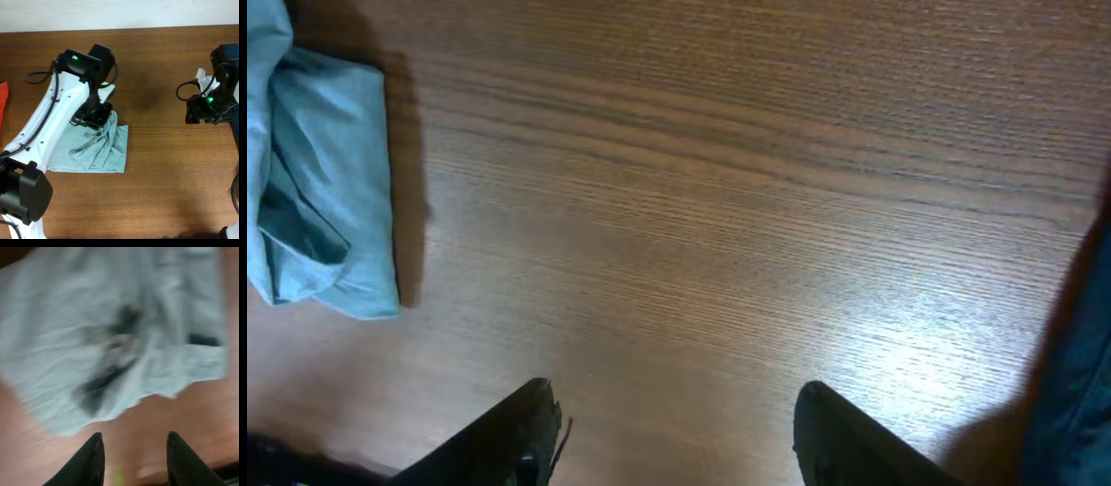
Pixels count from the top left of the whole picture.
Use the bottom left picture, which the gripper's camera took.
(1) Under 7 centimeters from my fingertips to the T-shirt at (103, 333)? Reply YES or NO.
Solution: NO
